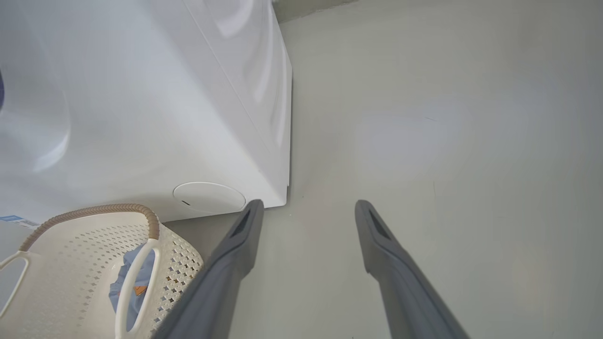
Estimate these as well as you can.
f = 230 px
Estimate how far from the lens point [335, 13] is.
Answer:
801 millimetres
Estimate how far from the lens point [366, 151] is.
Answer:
429 millimetres
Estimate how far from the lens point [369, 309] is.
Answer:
289 millimetres
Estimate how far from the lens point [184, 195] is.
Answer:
345 millimetres
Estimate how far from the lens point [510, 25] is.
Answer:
527 millimetres
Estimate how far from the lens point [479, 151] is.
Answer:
368 millimetres
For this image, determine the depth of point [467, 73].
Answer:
475 millimetres
